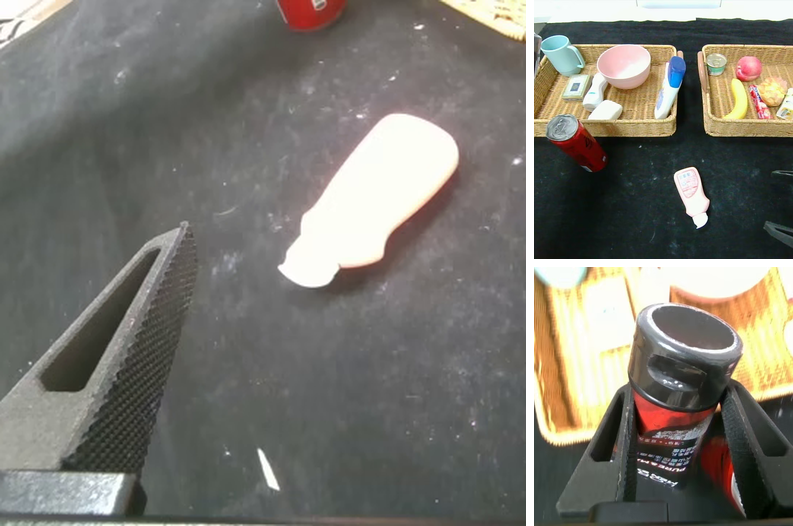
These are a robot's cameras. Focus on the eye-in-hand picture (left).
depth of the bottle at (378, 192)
Around 263 millimetres.
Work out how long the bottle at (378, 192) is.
Around 118 millimetres.
